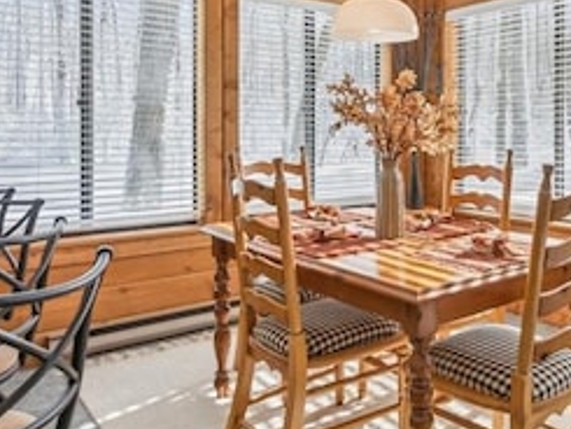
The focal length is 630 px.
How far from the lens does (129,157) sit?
157 inches

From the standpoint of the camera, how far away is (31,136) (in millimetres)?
3740

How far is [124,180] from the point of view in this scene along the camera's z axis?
13.1ft

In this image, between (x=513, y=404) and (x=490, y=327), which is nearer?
(x=513, y=404)

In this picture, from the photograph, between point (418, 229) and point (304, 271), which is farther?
point (418, 229)

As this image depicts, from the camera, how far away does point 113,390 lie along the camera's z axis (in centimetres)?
333

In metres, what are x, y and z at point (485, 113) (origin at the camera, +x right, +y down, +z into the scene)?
(1.47, -0.74, 4.39)

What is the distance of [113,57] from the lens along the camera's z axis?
152 inches

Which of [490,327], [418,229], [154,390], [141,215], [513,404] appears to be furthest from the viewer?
[141,215]

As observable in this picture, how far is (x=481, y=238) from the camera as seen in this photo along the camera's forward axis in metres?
2.37

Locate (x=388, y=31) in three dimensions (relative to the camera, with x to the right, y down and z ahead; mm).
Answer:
(417, -744, 2471)

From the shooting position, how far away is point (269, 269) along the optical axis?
2339mm

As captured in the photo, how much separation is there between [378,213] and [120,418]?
4.62 feet

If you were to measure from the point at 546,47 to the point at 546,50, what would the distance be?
0.6 inches

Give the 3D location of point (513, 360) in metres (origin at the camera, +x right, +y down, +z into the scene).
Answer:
(0.69, 0.44, 1.89)

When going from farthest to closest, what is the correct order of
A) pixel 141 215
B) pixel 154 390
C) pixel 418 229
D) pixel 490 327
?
pixel 141 215
pixel 154 390
pixel 418 229
pixel 490 327

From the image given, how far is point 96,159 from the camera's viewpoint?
3.91 metres

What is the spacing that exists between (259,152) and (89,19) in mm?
1316

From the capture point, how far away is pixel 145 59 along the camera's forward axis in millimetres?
3949

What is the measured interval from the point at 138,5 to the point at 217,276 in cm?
177

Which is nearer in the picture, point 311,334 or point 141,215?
point 311,334

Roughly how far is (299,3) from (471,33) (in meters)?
1.30

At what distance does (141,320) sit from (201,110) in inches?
50.3
